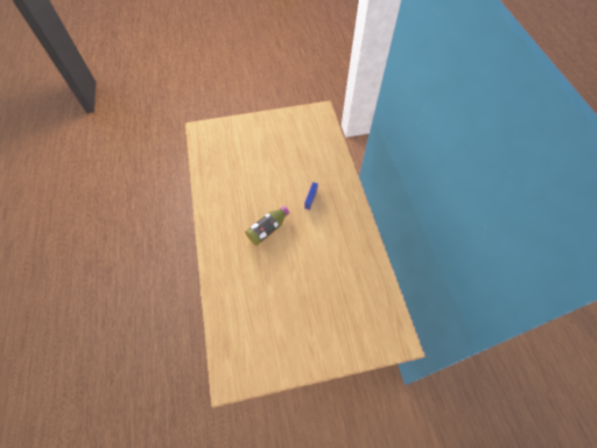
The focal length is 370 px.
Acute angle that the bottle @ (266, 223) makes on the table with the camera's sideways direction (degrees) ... 44
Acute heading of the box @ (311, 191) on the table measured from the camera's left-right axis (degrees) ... 71
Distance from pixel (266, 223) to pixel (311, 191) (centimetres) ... 18.0
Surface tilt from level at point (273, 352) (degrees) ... 0
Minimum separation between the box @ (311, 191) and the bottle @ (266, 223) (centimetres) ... 5.4
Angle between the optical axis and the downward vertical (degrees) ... 29
